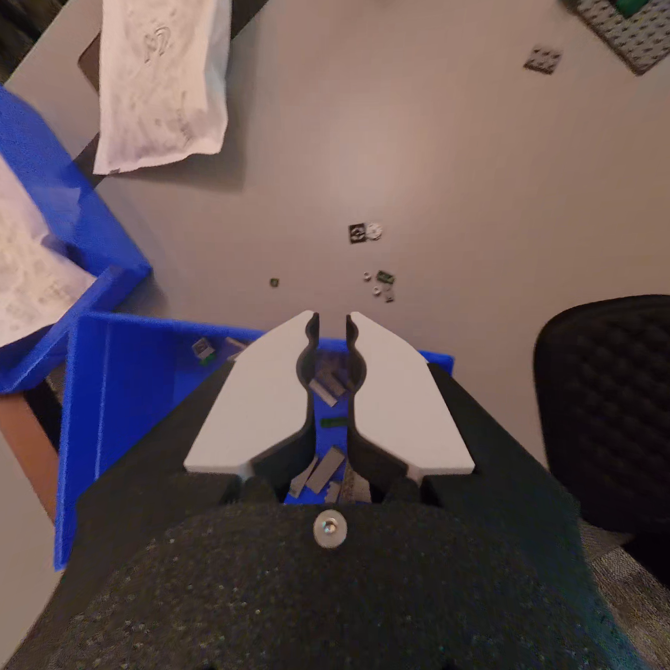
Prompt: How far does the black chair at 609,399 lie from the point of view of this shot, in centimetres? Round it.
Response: About 22 cm.

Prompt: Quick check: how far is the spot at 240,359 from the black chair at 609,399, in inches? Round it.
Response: About 11 in.

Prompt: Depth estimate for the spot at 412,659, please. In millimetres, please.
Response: About 37 mm.

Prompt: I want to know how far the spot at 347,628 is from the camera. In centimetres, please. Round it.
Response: About 4 cm.

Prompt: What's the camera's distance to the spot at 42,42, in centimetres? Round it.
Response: About 34 cm.

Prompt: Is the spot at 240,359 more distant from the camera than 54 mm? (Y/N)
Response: Y.

